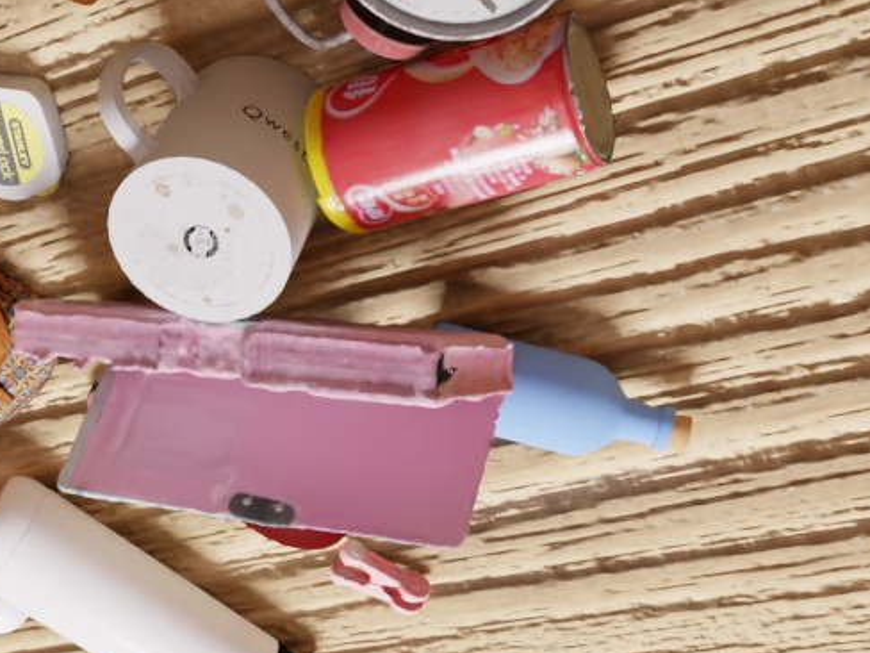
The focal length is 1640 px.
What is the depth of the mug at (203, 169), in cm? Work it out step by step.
Edges: (224, 58), (224, 322)
Actual size ≈ 11.9 cm
Size in the image = 322 - 58 = 264 px
Distance from the camera = focal length * actual size / size in the image = 1640 * 11.9 / 264 = 73.9 cm
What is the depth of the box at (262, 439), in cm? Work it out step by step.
Edges: (11, 345), (514, 386)
Actual size ≈ 24.1 cm
Size in the image = sqrt((514 - 11)^2 + (386 - 345)^2) = 505 px
Distance from the camera = focal length * actual size / size in the image = 1640 * 24.1 / 505 = 78.3 cm
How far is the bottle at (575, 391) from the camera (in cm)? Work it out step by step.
Edges: (512, 386), (678, 426)
Actual size ≈ 8.3 cm
Size in the image = sqrt((678 - 512)^2 + (426 - 386)^2) = 171 px
Distance from the camera = focal length * actual size / size in the image = 1640 * 8.3 / 171 = 79.6 cm
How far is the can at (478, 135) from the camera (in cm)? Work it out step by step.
Edges: (310, 174), (606, 83)
Actual size ≈ 13.4 cm
Size in the image = sqrt((606 - 310)^2 + (174 - 83)^2) = 310 px
Distance from the camera = focal length * actual size / size in the image = 1640 * 13.4 / 310 = 70.9 cm
